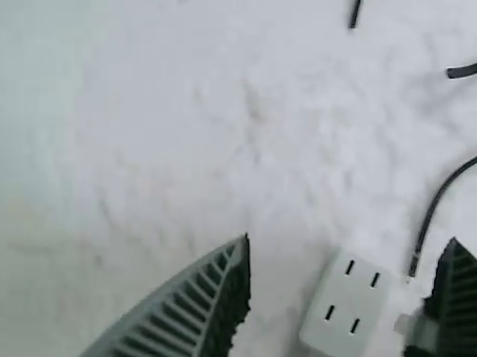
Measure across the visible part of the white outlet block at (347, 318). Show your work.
Real size ≈ 2.8 cm
Edges: (311, 302), (373, 329)
Apparent size = √((373 - 311)² + (329 - 302)²) = 68 px
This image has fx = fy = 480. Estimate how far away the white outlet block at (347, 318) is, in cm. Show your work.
Distance = focal length × real size / apparent size = 480 × 2.8 / 68 = 19.8 cm
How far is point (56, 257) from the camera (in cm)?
23.1
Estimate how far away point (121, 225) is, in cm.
23.1
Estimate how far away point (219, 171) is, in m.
0.231
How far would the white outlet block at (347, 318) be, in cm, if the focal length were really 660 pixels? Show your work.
Distance = focal length × real size / apparent size = 660 × 2.8 / 68 = 27.2 cm
